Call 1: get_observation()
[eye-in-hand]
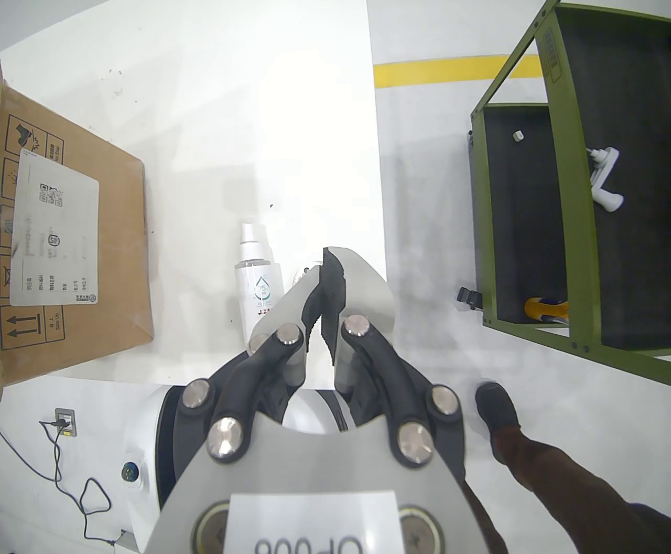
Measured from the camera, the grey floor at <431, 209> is 88.0 centimetres away.
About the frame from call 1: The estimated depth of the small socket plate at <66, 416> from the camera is 102.1 centimetres.
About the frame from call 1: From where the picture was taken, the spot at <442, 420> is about 6.5 centimetres away.
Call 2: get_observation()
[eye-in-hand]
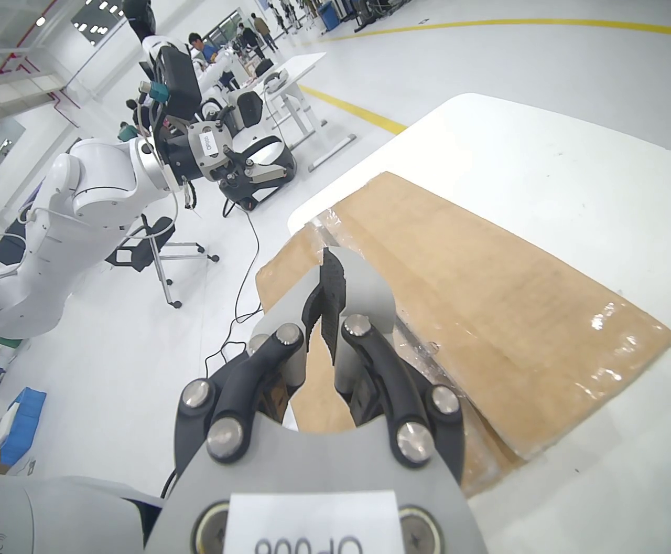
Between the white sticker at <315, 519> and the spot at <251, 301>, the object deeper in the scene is the spot at <251, 301>.
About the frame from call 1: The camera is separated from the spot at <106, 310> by 25.5 centimetres.
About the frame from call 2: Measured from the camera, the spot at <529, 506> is 21.3 centimetres away.
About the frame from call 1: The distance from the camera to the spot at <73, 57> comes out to 35.2 centimetres.
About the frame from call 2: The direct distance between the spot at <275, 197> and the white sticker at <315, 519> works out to 229.9 centimetres.
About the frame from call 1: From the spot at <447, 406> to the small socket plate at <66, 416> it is 160.3 centimetres.
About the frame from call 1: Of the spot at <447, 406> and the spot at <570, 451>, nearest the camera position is the spot at <447, 406>.
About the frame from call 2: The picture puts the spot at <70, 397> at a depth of 204.1 centimetres.
